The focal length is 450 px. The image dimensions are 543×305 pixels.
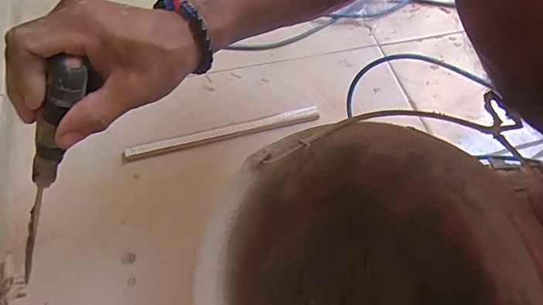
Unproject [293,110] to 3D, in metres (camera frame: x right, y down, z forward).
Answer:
(0.027, -0.052, 0.558)

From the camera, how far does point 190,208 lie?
0.498 meters

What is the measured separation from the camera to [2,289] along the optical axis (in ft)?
1.432

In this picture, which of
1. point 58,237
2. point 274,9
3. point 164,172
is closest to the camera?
point 274,9

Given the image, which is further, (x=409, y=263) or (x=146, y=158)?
(x=146, y=158)

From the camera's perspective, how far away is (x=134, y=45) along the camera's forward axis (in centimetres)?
27.7

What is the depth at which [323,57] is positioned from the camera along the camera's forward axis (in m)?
0.612

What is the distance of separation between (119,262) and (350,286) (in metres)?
0.233

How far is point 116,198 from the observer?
496mm

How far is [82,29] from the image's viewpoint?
0.858 ft

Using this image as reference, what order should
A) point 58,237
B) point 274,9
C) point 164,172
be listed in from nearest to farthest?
point 274,9 < point 58,237 < point 164,172

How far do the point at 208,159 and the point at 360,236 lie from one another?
21.0 cm

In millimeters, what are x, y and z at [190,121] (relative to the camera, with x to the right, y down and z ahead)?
(-98, -38, 549)

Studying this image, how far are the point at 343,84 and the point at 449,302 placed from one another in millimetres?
316

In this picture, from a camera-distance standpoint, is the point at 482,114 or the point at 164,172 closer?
the point at 164,172

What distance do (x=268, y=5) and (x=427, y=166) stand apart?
183 mm

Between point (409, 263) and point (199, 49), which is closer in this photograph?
point (199, 49)

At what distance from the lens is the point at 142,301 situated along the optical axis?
1.441ft

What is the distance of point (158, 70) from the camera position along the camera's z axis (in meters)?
0.292

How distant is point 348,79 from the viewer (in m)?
0.603

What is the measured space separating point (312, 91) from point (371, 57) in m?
0.117

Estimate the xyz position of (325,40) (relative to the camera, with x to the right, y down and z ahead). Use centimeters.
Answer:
(7.5, -15.5, 62.7)

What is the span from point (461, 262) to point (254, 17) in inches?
10.17
